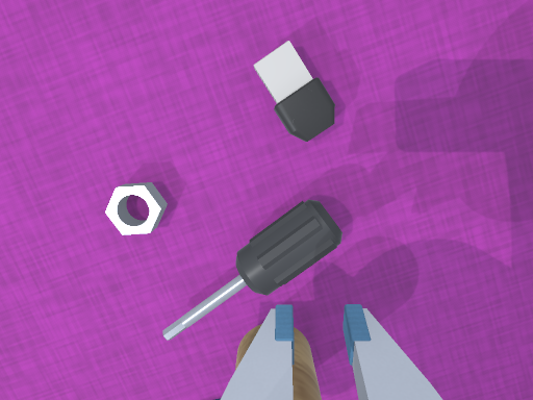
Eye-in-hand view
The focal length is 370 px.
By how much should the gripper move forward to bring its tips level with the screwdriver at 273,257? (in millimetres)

approx. 20 millimetres

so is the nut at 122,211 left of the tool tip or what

yes

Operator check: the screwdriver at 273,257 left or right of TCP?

left

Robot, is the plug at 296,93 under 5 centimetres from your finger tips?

no

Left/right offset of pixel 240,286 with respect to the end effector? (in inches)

left 1.1 inches

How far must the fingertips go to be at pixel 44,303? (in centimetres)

approx. 12.2 centimetres

